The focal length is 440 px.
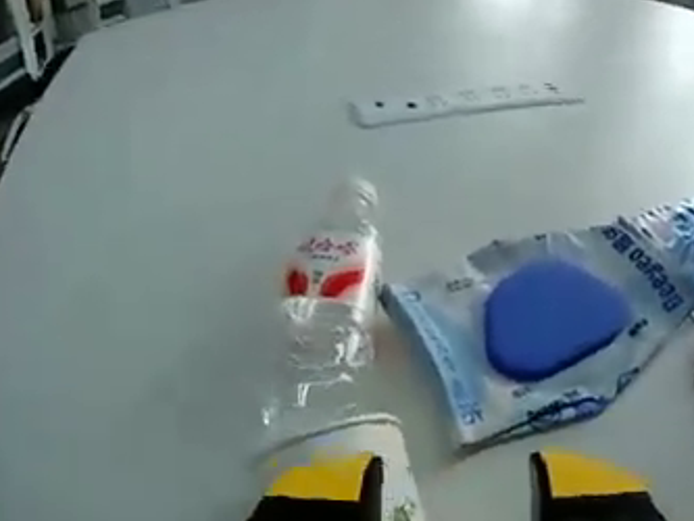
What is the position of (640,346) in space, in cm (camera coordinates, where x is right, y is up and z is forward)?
(18.9, -5.8, 23.7)

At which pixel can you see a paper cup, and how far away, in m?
(397, 501), 0.155 m

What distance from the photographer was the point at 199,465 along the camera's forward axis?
0.722ft

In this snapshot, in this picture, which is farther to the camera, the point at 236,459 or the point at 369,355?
the point at 369,355

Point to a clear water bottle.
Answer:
[326, 301]

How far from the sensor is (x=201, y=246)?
324mm

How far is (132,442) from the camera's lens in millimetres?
228

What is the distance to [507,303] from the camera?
262 millimetres

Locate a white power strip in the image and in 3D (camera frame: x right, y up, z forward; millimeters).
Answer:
(461,101), at (119, 176, 449)

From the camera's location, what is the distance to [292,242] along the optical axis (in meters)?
0.321

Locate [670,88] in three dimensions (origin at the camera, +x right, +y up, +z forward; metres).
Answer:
(0.485, 0.279, 0.511)

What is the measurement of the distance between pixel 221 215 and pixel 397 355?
0.181m

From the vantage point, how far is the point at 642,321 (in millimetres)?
248

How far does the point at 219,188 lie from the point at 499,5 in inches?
26.25

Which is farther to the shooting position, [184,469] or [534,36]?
[534,36]

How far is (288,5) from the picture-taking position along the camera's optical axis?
69.3 centimetres

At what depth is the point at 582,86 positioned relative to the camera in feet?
1.596

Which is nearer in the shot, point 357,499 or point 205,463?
point 357,499

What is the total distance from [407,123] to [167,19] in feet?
1.971

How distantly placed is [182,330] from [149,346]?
0.027 meters

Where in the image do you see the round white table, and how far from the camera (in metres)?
[155, 184], 0.376 metres
